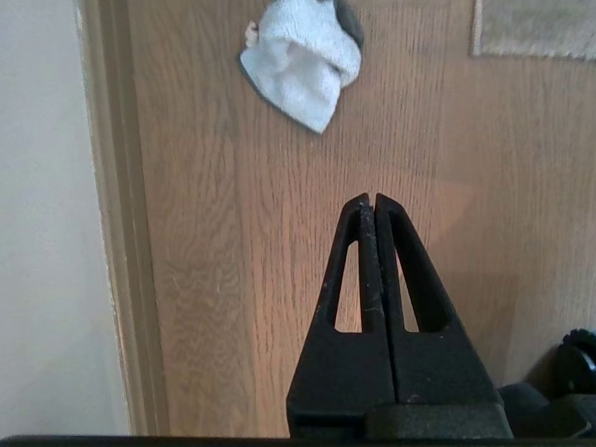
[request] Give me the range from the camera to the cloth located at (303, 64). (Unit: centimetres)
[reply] approximately 43.5 centimetres
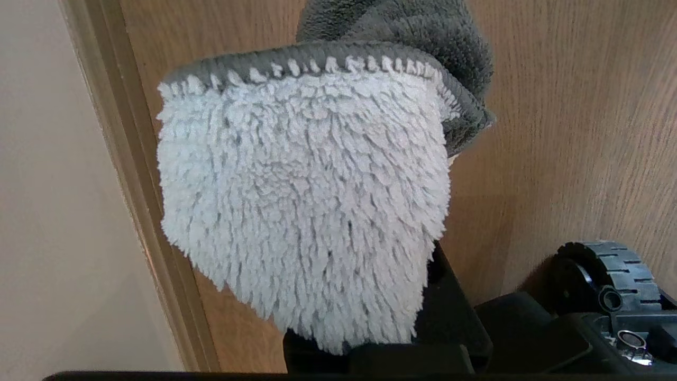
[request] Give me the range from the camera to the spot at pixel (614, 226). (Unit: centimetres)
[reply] approximately 51.0 centimetres
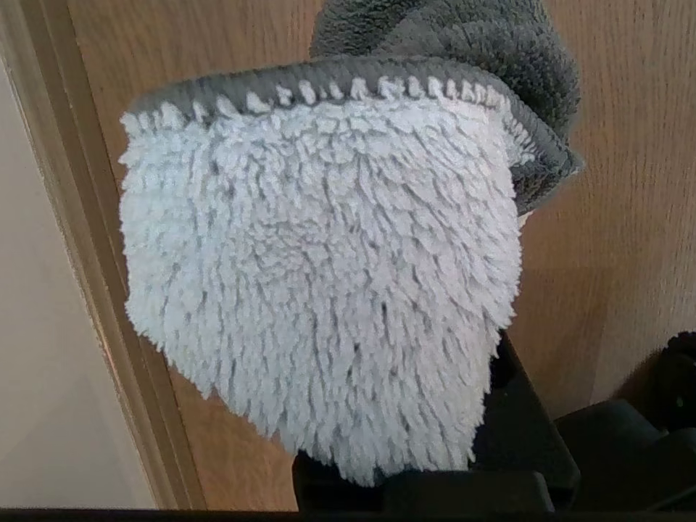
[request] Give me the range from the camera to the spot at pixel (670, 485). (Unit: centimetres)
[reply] approximately 32.3 centimetres
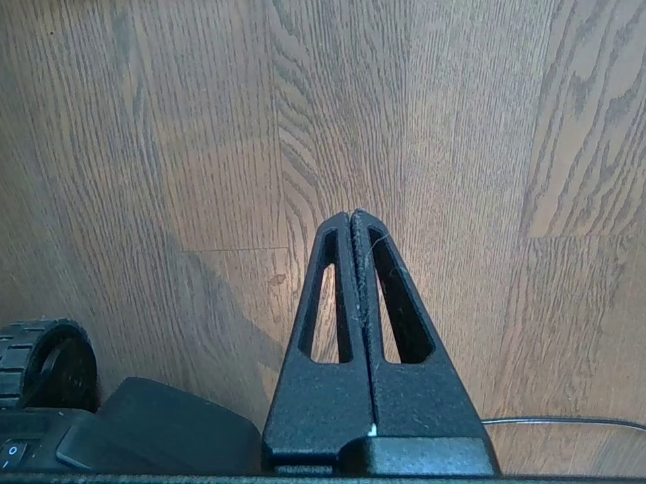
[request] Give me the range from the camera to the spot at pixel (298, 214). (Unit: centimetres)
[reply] approximately 45.9 centimetres
